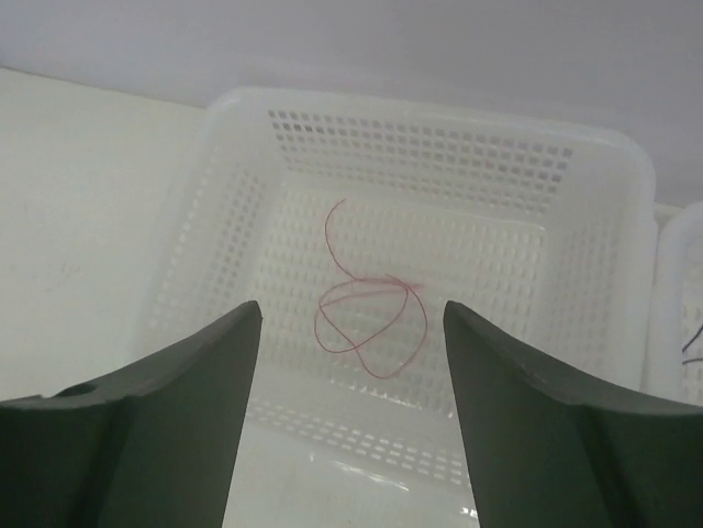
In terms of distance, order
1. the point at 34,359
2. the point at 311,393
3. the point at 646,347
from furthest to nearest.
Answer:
the point at 34,359
the point at 311,393
the point at 646,347

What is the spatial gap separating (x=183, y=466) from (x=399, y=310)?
0.317 meters

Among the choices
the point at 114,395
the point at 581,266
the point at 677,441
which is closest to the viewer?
the point at 677,441

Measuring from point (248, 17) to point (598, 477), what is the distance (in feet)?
1.227

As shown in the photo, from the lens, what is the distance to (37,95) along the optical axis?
0.578m

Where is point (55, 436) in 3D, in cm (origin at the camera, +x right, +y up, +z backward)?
(-3.6, -2.0, -4.9)

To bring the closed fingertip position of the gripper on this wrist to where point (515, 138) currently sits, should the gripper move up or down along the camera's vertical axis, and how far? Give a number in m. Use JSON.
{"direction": "up", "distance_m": 0.114}

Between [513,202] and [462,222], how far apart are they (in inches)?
1.91

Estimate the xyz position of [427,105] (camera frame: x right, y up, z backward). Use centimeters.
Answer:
(5.4, 12.6, -33.9)

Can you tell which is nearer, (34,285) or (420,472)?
(420,472)

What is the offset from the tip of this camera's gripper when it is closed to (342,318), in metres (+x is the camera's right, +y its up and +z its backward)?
(-0.015, -0.032, -0.252)

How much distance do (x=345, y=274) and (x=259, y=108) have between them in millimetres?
169

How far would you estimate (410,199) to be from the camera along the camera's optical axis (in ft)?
1.394

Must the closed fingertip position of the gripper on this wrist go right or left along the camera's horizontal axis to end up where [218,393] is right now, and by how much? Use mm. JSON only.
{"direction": "left", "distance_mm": 34}

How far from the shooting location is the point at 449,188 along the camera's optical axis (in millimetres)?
400

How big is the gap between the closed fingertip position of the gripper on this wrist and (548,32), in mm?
227

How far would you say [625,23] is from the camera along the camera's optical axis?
0.794 ft

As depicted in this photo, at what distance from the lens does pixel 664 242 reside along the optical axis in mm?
278

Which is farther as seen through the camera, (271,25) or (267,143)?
(267,143)

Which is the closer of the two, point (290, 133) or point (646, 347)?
point (646, 347)

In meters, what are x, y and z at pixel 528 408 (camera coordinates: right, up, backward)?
(0.032, -0.027, -0.080)

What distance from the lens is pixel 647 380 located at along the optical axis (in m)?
0.257

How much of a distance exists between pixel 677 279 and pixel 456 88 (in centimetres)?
20.2

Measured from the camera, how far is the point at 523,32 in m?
0.268

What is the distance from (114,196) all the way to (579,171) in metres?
0.489

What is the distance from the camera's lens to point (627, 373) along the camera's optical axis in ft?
0.847

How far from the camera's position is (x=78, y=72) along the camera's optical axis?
0.529 metres
